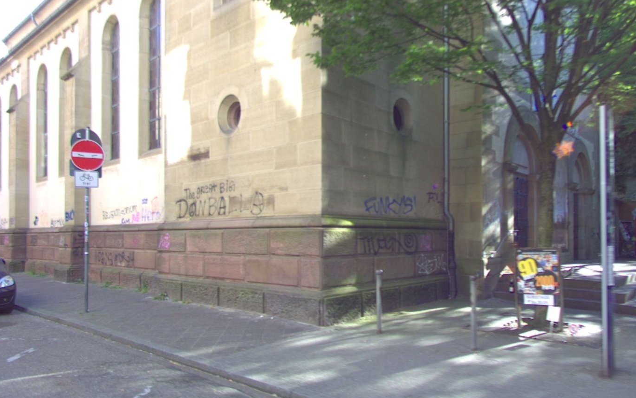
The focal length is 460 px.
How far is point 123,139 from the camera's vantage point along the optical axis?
13.7 metres

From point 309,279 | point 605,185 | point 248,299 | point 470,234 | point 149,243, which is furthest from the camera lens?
point 149,243

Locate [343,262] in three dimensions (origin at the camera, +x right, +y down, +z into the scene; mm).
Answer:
(427, 1031, 7715)

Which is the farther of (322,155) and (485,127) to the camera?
(485,127)

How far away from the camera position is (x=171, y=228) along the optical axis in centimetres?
1055

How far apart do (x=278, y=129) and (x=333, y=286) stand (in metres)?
2.91

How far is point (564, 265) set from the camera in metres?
6.92

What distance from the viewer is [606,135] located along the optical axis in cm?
481

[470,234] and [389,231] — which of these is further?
[470,234]

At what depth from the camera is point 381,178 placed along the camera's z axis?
8881 mm

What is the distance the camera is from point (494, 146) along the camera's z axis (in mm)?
10738

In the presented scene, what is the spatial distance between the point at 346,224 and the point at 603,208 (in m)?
4.03

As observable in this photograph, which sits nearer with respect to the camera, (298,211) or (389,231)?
(298,211)

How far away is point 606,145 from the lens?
4767mm

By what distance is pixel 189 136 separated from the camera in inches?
408

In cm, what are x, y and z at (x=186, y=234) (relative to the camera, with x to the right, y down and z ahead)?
(-282, 76, 1009)

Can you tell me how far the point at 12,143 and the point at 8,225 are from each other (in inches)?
159

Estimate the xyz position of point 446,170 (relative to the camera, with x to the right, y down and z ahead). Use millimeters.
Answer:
(2943, -641, 10632)

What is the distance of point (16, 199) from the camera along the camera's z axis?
62.0 ft

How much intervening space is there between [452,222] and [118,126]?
10.4m

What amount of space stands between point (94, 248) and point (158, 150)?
4138 millimetres

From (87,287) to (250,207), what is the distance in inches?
318

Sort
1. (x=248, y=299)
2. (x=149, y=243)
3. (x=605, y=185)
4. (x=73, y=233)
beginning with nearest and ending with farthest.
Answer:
1. (x=605, y=185)
2. (x=248, y=299)
3. (x=149, y=243)
4. (x=73, y=233)
